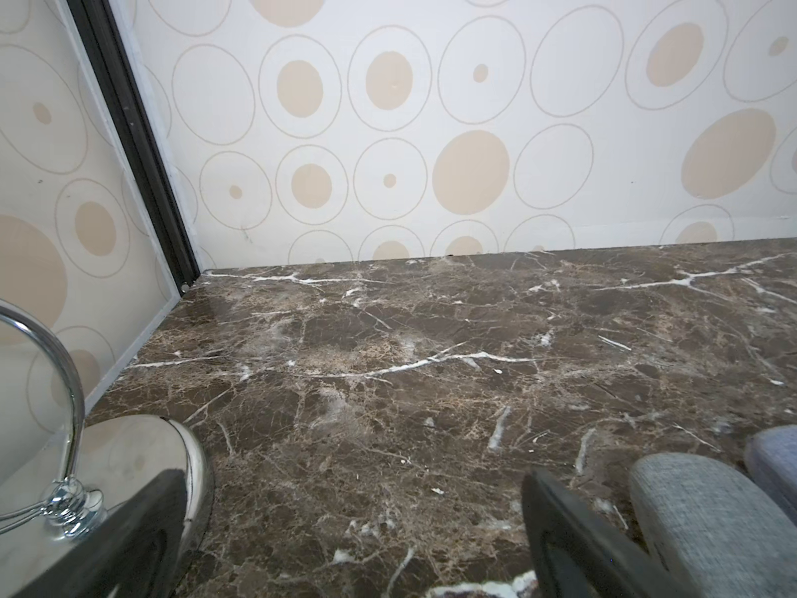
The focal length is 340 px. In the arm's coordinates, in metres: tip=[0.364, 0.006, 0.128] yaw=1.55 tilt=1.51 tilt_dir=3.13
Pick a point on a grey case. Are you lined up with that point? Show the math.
Grey case: pixel (717, 513)
Where the gripper would land if it went straight down: below the picture
Gap right in the picture ≈ 0.169 m
Gap up in the picture ≈ 0.033 m
Picture right, in the arm's axes = (cos(yaw), sin(yaw)) = (cos(1.55), sin(1.55)) = (0.021, 1.000)
Picture up, in the arm's axes = (-sin(yaw), cos(yaw)) = (-1.000, 0.021)
Move = gap right * picture right + gap up * picture up = 0.169 * (0.021, 1.000) + 0.033 * (-1.000, 0.021) = (-0.029, 0.170) m
Target = tip + move = (0.364, 0.006) + (-0.029, 0.170) = (0.335, 0.176) m
Length of the move = sqrt((-0.029)^2 + 0.170^2) = 0.172 m
Lined up (within 0.02 m)? 0.172 >= 0.02, so no
